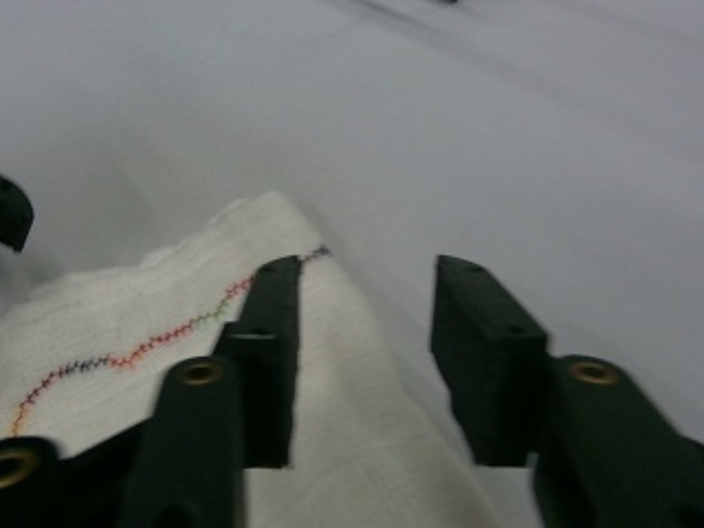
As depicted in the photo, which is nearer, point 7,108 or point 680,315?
point 680,315

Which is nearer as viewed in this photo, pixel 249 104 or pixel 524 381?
pixel 524 381

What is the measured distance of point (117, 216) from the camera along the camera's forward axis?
0.189 meters

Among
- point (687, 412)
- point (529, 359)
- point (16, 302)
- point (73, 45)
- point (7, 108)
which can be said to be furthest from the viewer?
point (73, 45)

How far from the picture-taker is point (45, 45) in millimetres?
282

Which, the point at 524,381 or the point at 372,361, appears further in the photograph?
the point at 372,361

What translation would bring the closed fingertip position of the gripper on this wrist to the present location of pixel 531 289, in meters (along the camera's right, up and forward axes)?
(0.053, -0.001, 0.040)

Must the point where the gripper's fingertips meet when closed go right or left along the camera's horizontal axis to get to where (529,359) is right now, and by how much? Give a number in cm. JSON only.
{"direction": "right", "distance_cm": 2.4}

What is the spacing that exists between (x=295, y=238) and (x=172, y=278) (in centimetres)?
4.5

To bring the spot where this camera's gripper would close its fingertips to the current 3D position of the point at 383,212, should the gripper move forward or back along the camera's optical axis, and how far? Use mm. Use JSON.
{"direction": "forward", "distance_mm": 64}

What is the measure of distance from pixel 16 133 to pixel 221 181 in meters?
0.124

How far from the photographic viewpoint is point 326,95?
0.223m

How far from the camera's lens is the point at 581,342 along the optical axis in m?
0.141

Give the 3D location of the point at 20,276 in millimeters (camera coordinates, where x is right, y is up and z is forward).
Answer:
(-127, -5, 175)

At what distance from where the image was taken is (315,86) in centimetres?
22.7

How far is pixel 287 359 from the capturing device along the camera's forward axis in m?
0.076

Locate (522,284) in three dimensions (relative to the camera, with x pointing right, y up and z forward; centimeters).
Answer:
(5.4, -0.7, 15.4)

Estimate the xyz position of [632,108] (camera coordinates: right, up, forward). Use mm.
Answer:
(113, 63, 198)

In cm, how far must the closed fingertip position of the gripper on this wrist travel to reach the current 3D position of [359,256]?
5.4

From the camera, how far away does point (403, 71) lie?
0.228 m

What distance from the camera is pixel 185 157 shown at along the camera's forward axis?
0.676 feet

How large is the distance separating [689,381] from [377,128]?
0.140 m

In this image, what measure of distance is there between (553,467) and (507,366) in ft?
0.049

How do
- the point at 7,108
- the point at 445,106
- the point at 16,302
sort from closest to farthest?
the point at 16,302 < the point at 445,106 < the point at 7,108

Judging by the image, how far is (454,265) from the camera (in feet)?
0.325

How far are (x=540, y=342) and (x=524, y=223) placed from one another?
0.103 meters

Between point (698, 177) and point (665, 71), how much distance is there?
63 mm
